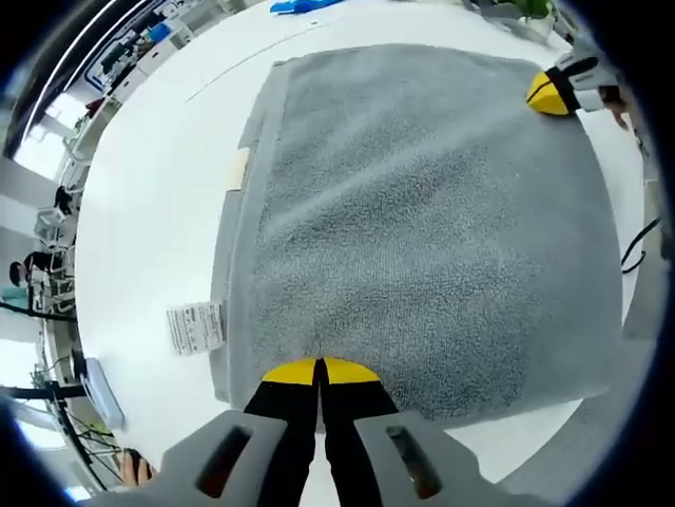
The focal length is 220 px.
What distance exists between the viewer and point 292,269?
12.8cm

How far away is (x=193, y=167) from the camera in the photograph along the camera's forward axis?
0.177m

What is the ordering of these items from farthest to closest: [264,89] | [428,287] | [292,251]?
[264,89], [292,251], [428,287]

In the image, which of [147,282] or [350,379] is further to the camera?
[147,282]

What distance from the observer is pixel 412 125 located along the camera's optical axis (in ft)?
0.423

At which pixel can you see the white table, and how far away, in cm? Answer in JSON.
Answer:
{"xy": [148, 211], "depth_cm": 18.5}

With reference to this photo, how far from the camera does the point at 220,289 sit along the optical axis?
0.445 ft

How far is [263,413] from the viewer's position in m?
0.061

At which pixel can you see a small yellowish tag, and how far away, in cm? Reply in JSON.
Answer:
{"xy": [238, 169], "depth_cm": 15.5}

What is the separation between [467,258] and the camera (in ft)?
0.345

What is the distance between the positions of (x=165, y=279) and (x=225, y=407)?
0.394 ft

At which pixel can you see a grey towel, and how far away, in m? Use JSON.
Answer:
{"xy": [422, 222], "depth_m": 0.117}

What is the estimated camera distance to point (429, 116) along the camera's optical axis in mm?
127

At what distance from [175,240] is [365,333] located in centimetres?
17.3

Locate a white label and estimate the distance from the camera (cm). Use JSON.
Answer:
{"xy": [196, 326], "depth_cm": 11.4}

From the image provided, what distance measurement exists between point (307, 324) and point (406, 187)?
9.7cm

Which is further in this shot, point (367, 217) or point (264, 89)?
point (264, 89)

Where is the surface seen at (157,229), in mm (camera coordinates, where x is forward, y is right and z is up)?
(174, -172, 28)

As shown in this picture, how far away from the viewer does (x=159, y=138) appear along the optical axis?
21.5 cm

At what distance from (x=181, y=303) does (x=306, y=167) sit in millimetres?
144

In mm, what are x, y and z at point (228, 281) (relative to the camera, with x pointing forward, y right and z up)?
(135, -66, -16)
